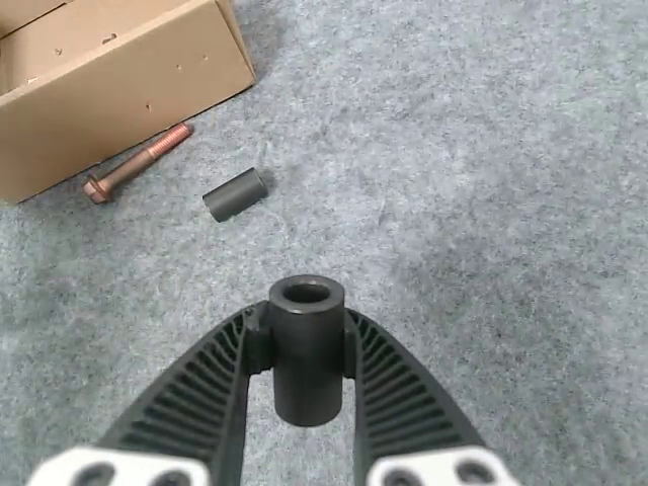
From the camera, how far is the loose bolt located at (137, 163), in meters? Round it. Estimated at 0.29 m.
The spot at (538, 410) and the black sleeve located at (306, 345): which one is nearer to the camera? The black sleeve located at (306, 345) is closer to the camera.
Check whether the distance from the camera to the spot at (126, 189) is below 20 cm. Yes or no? no
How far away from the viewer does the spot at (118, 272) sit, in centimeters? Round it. About 27 cm from the camera.
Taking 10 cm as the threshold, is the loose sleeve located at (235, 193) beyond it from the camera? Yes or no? yes
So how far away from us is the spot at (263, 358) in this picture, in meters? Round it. Roughly 0.12 m from the viewpoint.
